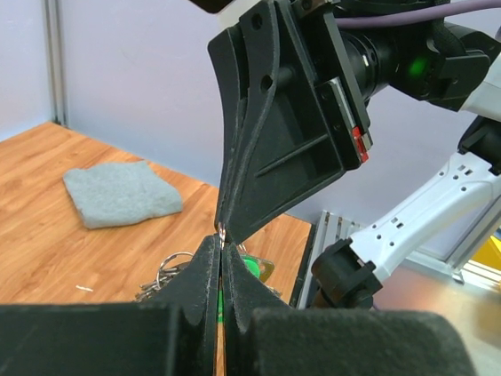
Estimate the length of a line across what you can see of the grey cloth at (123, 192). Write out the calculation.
Physical size ≈ 19.1 cm
Endpoints: (74, 202), (169, 184)
Apparent size = √((169 - 74)² + (202 - 184)²) = 97 px
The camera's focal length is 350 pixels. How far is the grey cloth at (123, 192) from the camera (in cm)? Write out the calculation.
Distance = focal length · physical size / apparent size = 350 · 19.1 / 97 = 68.9 cm
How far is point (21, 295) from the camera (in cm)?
48.8
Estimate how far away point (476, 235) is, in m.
0.695
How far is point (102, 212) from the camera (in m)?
0.625
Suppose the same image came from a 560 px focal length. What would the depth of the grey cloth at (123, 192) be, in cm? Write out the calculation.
Distance = focal length · physical size / apparent size = 560 · 19.1 / 97 = 110.3 cm
